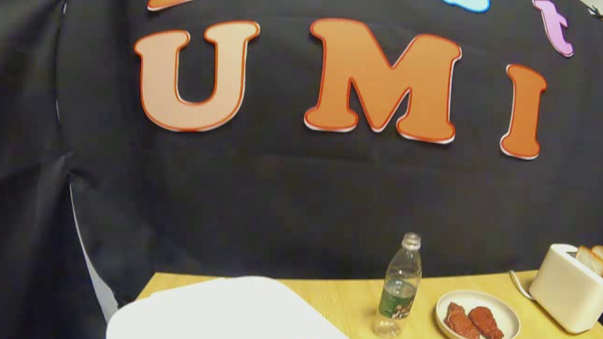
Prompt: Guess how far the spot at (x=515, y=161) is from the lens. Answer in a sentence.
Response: The depth is 65.3 cm.

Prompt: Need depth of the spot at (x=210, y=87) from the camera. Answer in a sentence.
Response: It's 67.2 cm away.

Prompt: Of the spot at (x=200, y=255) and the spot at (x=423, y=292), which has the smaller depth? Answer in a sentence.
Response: That would be the spot at (x=423, y=292).

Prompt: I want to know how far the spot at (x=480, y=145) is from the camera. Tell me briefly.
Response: Depth: 65.0 cm.

